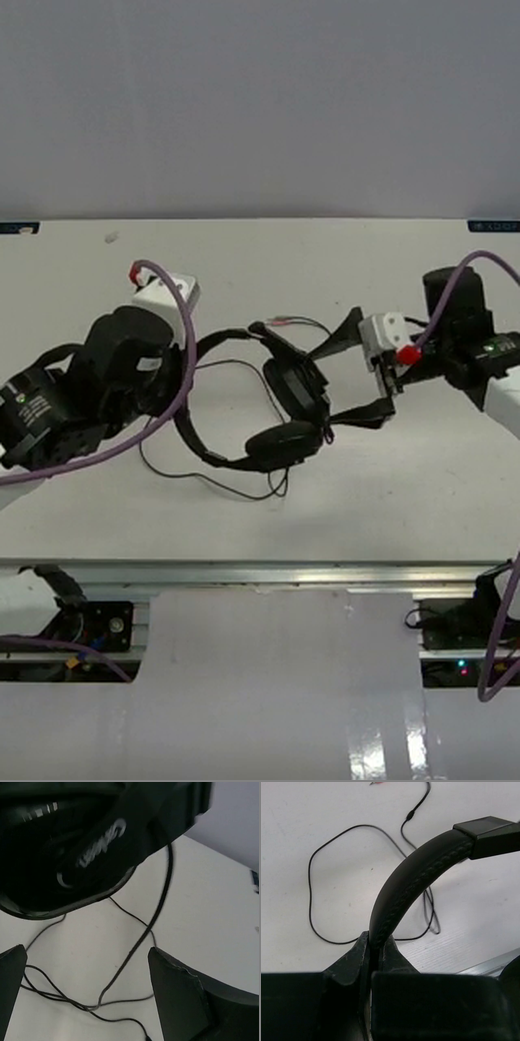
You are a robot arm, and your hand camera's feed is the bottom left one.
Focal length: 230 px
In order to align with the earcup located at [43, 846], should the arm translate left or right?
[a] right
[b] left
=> [b] left
